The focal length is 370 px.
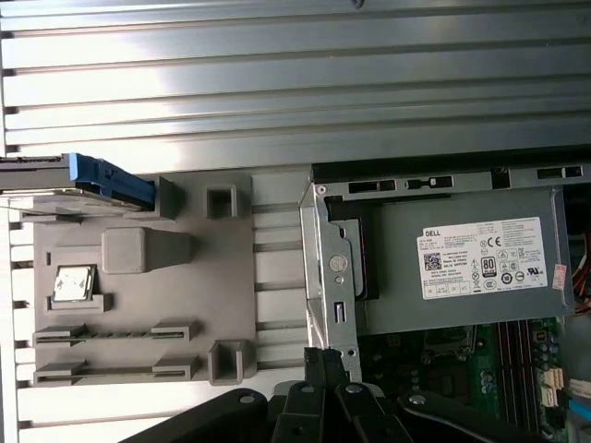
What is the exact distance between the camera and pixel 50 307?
1.136 ft

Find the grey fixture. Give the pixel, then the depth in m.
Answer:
[232,272], 0.365 m

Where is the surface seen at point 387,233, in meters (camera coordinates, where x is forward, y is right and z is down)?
(0.216, 0.054, 0.004)

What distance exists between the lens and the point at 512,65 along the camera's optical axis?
38.5 cm

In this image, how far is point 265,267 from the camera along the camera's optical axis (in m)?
0.371

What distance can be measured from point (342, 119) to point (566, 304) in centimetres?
25.3

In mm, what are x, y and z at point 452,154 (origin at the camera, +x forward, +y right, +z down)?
(210, 90, -42)

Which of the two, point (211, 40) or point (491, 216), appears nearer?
point (491, 216)

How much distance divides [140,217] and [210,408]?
0.882ft

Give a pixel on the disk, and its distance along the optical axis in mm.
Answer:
[106,178], 240 mm

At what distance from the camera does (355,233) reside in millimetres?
204

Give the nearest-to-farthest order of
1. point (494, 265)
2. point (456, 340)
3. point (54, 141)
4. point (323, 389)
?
point (323, 389), point (494, 265), point (456, 340), point (54, 141)

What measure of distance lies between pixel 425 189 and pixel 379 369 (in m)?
0.211

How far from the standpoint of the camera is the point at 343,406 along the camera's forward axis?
101 millimetres

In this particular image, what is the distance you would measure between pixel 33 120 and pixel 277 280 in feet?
0.982

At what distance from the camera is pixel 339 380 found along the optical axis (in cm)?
12.3

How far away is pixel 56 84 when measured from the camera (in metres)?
0.372

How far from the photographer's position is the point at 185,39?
1.235 ft

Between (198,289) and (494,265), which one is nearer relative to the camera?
(494,265)
